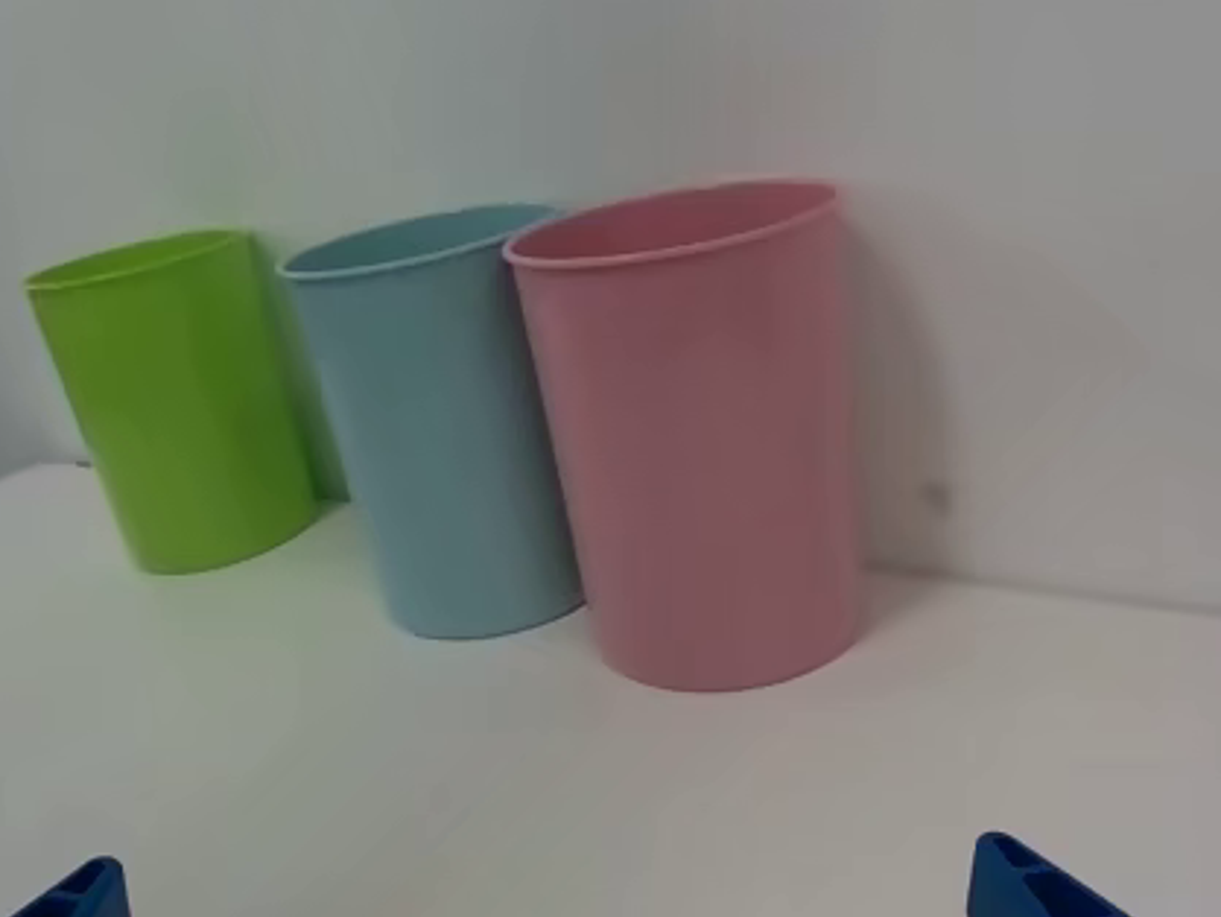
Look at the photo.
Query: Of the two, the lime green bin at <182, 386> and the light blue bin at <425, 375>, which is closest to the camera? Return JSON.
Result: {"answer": "light blue bin"}
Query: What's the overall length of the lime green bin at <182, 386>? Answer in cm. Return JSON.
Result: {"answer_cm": 25.0}
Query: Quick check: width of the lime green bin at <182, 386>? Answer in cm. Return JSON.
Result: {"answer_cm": 14.9}
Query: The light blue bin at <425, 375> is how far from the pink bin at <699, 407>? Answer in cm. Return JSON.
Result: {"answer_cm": 15.4}
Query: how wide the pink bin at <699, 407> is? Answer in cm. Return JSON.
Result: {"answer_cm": 13.3}
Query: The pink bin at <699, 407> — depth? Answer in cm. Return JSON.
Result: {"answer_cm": 48.5}
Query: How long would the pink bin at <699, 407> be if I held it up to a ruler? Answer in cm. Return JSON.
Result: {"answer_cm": 25.0}
